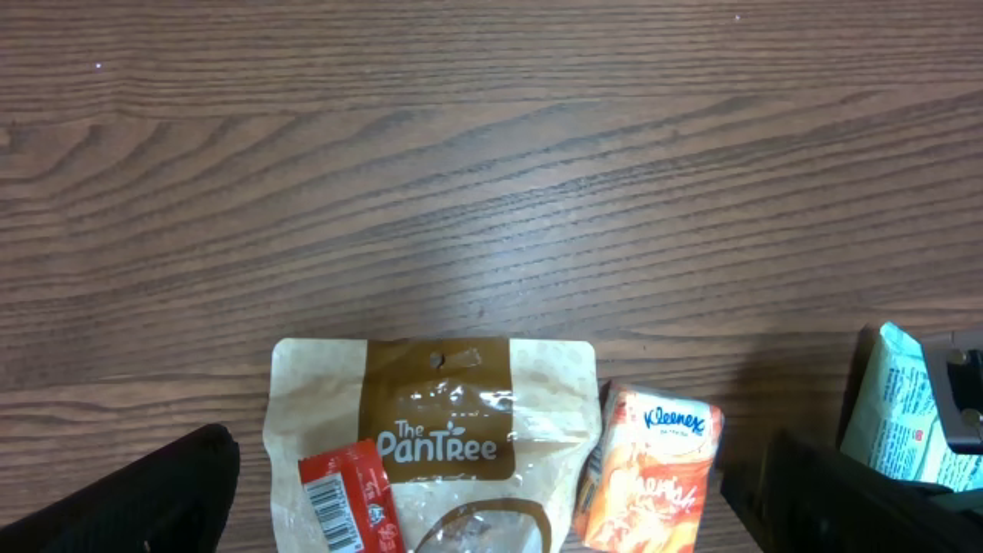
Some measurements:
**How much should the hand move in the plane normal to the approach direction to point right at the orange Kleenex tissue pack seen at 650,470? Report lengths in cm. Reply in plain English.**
The alignment correction needed for the orange Kleenex tissue pack seen at 650,470 in the end effector's frame is 7.0 centimeters to the right and 10.3 centimeters down.

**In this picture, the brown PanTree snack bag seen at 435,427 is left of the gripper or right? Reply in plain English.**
With respect to the fingers, the brown PanTree snack bag seen at 435,427 is located on the left.

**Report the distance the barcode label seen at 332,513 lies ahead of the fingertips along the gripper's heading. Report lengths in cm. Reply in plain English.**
Along the tool axis, the barcode label seen at 332,513 sits beyond the tool tip by 6.8 centimeters.

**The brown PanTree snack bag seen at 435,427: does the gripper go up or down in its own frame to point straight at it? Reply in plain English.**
In the end effector's frame, the vertical direction toward the brown PanTree snack bag seen at 435,427 is down.

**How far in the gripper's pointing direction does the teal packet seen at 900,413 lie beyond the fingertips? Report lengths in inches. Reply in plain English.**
Looking down the gripper's axis, the fingertips are behind the teal packet seen at 900,413 by 4.7 inches.

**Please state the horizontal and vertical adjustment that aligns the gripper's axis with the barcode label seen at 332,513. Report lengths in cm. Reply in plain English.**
Aligning the claw with the barcode label seen at 332,513 in the gripper's own frame takes 6.5 centimeters to the left and 10.3 centimeters down.

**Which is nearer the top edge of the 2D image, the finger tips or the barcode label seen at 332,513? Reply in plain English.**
The finger tips are closer to the top edge than the barcode label seen at 332,513.

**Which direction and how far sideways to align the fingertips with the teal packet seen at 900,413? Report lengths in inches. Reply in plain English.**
Lining my fingers up with the teal packet seen at 900,413 takes a sideways move of 7.9 inches to the right.

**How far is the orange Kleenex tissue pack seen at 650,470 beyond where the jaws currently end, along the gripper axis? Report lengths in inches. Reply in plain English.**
Along the gripper's pointing direction, the orange Kleenex tissue pack seen at 650,470 lies ahead of the fingertips by 3.6 inches.

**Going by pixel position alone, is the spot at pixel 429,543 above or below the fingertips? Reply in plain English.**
The spot at pixel 429,543 appears below the fingertips in the photo.

